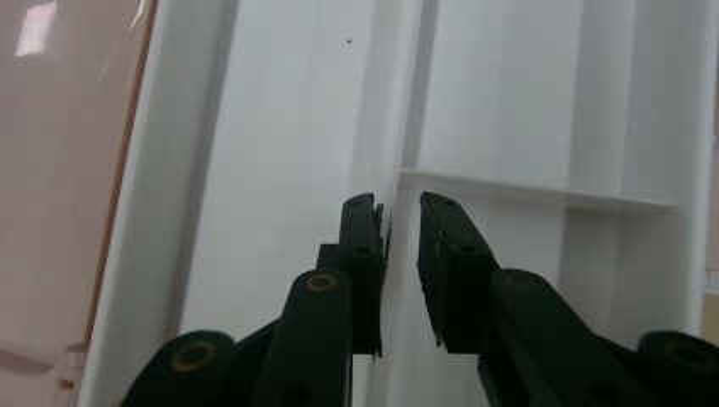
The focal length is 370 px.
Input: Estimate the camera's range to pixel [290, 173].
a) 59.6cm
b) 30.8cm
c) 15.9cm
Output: c
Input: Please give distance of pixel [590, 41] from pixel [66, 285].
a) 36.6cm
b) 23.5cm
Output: b
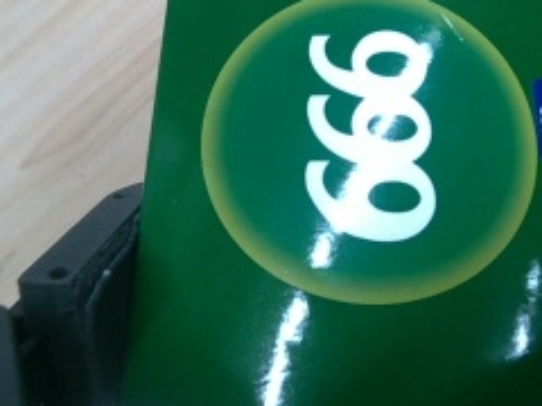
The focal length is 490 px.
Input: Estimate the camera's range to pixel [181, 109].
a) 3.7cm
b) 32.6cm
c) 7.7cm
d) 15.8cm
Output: c
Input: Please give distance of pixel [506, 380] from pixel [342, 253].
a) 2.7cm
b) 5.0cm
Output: a
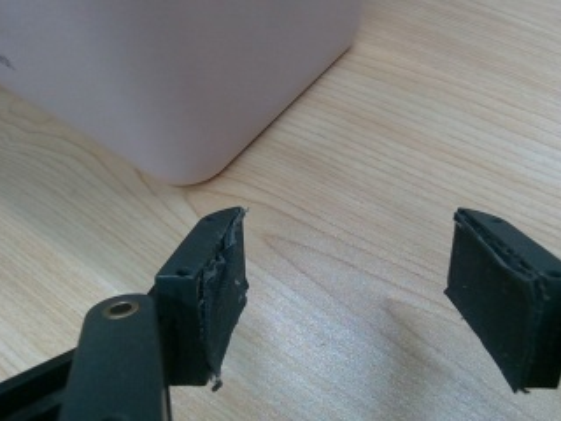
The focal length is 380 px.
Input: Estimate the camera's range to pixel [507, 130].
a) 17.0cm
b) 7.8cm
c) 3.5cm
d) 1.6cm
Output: a
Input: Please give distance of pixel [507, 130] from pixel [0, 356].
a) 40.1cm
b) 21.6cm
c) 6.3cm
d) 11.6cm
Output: b
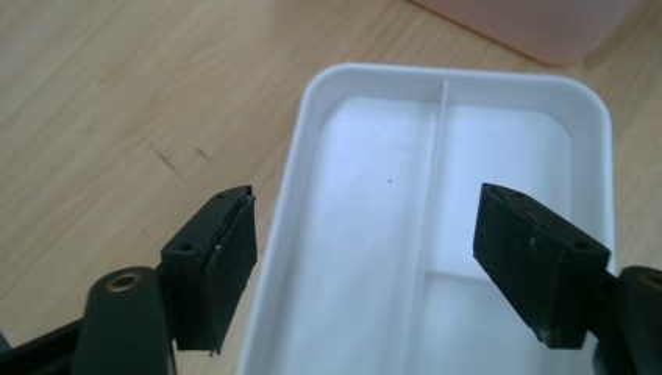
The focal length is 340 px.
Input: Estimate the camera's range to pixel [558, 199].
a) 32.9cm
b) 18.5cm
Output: b
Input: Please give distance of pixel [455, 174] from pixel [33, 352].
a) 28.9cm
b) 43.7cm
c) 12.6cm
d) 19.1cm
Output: d
